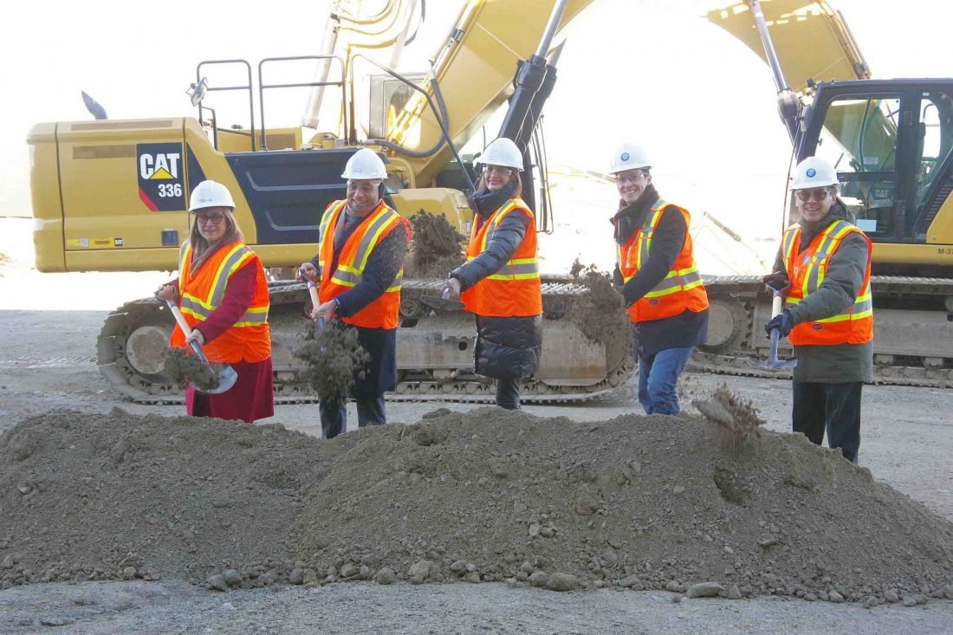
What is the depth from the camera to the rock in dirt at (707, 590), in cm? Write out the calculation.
Opposite edges: (686, 591), (724, 590)
Actual size parallel to the image plane: about 14.4 cm
Size in the image = sqrt((724 - 686)^2 + (591 - 590)^2) = 38 px
Focal length: about 1000 px
Depth = focal length * actual size / size in the image = 1000 * 14.4 / 38 = 378.9 cm
